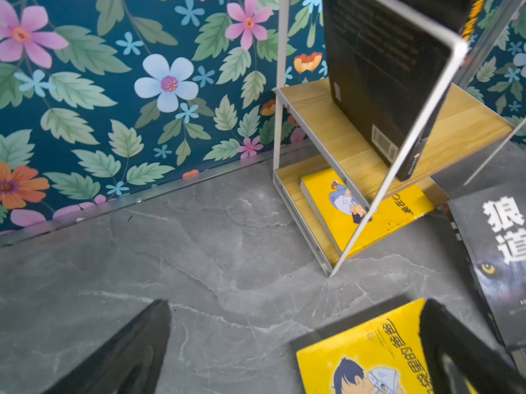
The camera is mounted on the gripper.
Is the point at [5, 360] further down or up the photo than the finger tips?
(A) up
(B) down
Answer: (B)
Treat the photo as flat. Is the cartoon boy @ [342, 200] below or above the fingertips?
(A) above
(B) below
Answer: (A)
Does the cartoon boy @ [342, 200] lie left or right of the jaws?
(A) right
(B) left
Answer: (A)
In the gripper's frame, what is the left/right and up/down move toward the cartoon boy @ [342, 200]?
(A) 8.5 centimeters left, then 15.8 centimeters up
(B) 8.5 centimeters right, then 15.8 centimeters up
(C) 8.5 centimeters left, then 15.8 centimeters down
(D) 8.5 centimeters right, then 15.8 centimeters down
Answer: (D)
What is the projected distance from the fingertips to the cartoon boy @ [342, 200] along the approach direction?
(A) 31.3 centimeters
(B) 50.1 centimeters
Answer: (A)
